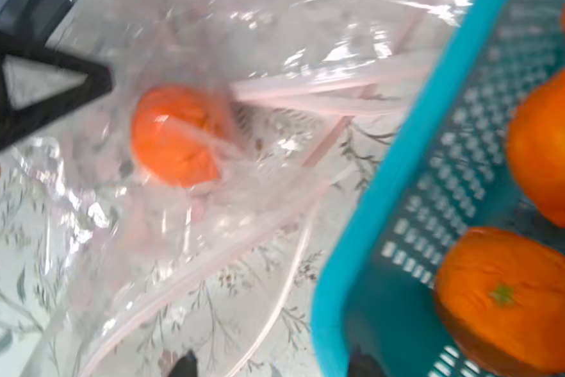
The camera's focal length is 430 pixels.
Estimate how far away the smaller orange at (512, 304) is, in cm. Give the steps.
True size ≈ 5.8 cm
Edges: (484, 368), (540, 244)
Size in pixels = sqrt((540 - 484)^2 + (368 - 244)^2) = 136 px
Distance from the camera = focal length * true size / size in pixels = 430 * 5.8 / 136 = 18.3 cm
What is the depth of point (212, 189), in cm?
33.3
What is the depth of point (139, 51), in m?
0.417
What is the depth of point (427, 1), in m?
0.316
